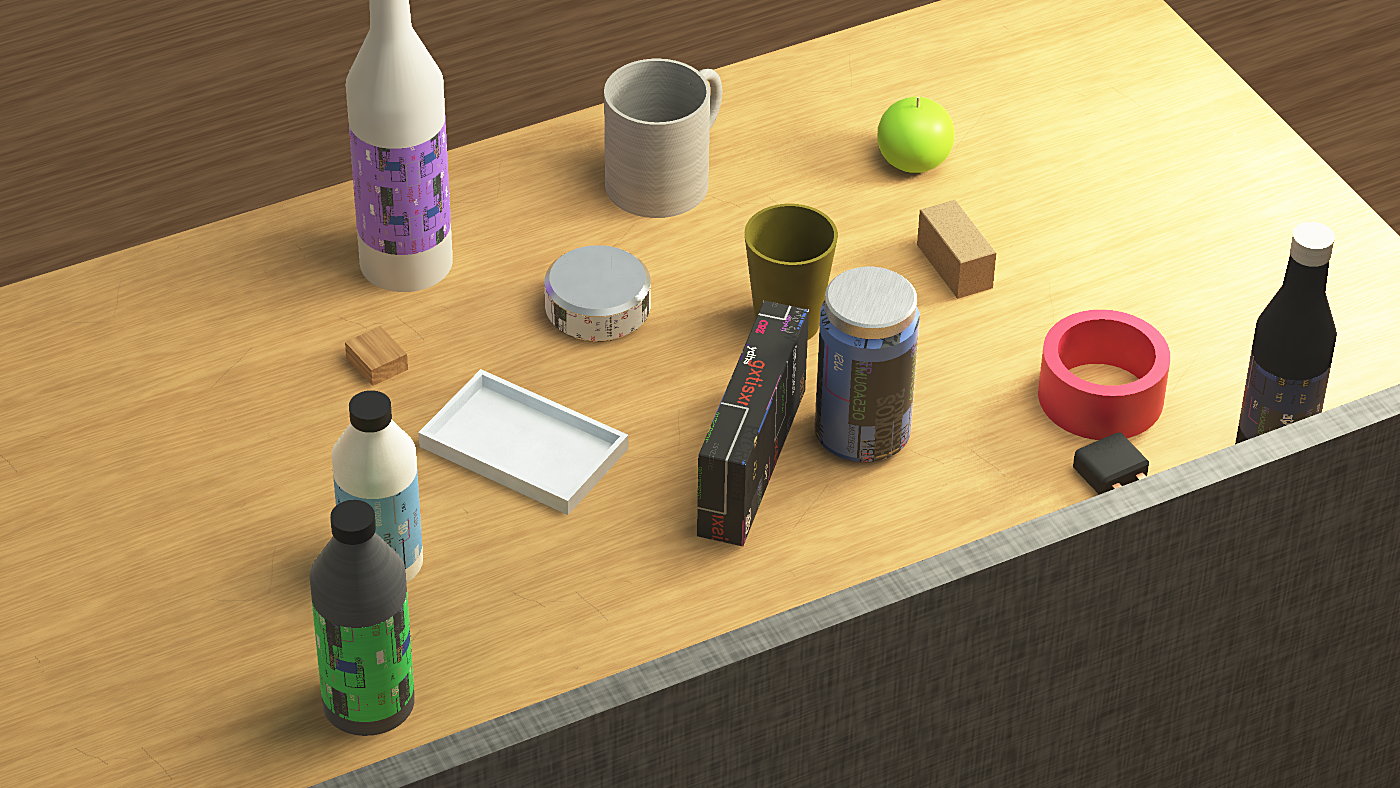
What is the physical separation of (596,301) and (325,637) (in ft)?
1.487

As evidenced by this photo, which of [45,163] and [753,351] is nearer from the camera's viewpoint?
[753,351]

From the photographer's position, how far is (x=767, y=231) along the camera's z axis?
2620mm

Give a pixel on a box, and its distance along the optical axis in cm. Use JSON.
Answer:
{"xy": [752, 423], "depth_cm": 244.3}

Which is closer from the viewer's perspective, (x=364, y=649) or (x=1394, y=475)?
(x=1394, y=475)

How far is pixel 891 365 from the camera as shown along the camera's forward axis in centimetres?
246.5

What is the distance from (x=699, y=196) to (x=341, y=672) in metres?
0.635

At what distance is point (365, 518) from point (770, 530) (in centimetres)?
38.1

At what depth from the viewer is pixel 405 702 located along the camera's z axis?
7.655 feet

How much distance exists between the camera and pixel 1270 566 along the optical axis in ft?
6.133

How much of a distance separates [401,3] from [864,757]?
91.9cm

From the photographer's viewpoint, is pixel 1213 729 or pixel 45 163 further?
pixel 45 163

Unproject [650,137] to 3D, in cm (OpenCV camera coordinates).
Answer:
(-4.0, -20.9, 268.5)

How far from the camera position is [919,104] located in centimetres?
275.8

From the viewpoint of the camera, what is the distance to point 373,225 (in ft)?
8.637

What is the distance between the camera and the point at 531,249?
271.4 centimetres

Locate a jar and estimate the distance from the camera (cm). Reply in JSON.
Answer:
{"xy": [866, 364], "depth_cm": 246.0}

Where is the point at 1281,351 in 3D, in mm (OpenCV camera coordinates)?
(428, -31, 2429)

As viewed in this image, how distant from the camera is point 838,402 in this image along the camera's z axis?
8.191 ft
